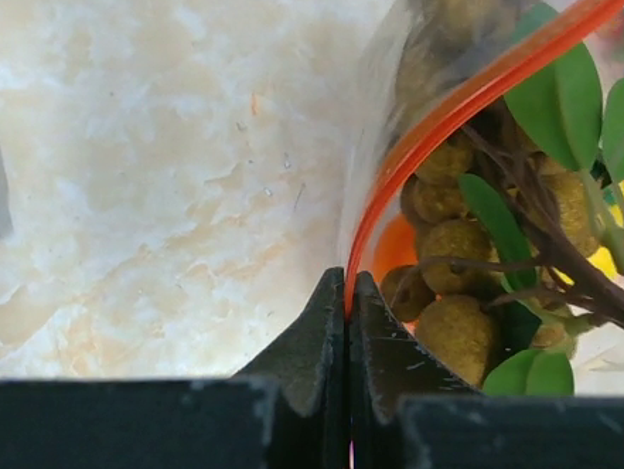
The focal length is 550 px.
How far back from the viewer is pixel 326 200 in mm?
385

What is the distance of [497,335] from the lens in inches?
6.65

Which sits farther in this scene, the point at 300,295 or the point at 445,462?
the point at 300,295

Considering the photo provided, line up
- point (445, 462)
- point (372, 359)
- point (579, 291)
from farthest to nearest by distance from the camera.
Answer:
point (579, 291), point (372, 359), point (445, 462)

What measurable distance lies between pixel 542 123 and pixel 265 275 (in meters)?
0.239

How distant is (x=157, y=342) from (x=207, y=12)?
8.59 inches

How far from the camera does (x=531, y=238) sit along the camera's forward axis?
17.0 centimetres

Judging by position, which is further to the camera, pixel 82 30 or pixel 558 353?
pixel 82 30

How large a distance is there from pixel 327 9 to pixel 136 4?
0.131 m

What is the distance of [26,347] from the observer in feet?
1.077

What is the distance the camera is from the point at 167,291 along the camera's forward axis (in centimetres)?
35.2

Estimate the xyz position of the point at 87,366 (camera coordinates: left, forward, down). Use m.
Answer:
(0.132, 0.337, 0.077)

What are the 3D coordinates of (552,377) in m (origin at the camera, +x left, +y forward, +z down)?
(-0.073, 0.164, 0.043)

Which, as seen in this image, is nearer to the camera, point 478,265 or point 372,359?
point 372,359

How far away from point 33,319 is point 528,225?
28.4cm

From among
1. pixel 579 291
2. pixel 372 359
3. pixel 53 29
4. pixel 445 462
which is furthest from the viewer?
pixel 53 29

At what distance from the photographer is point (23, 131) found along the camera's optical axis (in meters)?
0.335

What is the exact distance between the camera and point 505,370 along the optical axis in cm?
16.4

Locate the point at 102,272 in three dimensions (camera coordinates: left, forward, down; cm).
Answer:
(12.6, 34.2, 2.3)

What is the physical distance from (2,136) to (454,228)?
11.02 inches

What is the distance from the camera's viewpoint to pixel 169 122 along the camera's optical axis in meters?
0.359

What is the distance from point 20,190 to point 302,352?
0.976 feet

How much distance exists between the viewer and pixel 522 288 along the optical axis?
0.170 metres
